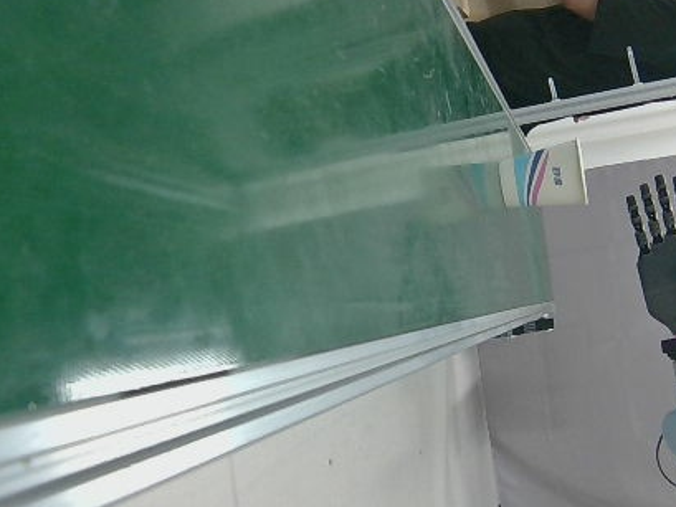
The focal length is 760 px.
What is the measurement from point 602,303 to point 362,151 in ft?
4.51

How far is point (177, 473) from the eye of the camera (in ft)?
0.51

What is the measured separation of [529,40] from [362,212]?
64.08 inches

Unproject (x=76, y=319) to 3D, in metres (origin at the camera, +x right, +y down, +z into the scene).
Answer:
(-0.045, 0.011, 0.133)

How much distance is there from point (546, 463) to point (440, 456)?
508 millimetres

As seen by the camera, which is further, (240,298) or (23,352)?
(240,298)

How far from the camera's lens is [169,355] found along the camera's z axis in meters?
0.16

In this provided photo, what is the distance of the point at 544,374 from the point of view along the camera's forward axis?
1606 millimetres

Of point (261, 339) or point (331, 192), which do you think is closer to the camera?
point (261, 339)

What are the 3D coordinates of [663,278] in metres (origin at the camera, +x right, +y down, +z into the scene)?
(0.539, 0.041, 1.250)

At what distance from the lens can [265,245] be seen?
0.685 feet

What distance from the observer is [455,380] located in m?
1.39

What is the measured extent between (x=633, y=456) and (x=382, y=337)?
143.0 centimetres

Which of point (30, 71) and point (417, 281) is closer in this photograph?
point (30, 71)

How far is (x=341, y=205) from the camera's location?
10.92 inches

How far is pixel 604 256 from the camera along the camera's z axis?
1574 millimetres

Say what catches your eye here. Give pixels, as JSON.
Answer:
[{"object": "cup", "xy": [541, 174]}]

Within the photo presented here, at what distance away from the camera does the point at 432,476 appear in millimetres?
1138
